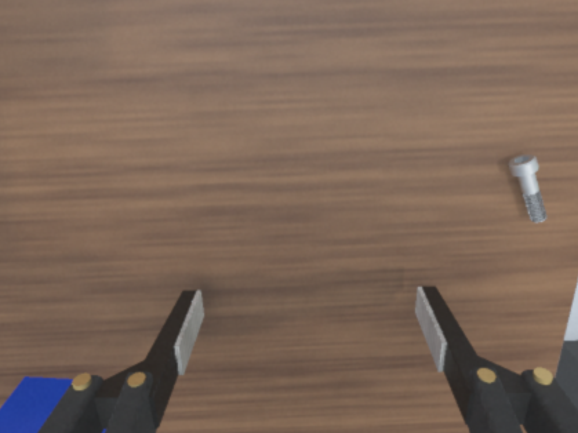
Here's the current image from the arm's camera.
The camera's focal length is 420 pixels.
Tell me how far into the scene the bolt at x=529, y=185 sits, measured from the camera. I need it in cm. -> About 15.1cm from the camera.
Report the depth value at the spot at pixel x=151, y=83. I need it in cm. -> Looks like 14.4cm.
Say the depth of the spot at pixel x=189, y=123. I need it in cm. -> Maybe 14.9cm.
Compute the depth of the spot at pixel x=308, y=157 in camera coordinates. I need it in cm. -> I'd say 15.4cm.
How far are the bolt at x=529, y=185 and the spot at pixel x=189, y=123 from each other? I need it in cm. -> Close to 12.4cm.
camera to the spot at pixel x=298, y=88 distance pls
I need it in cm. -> Roughly 14.4cm.
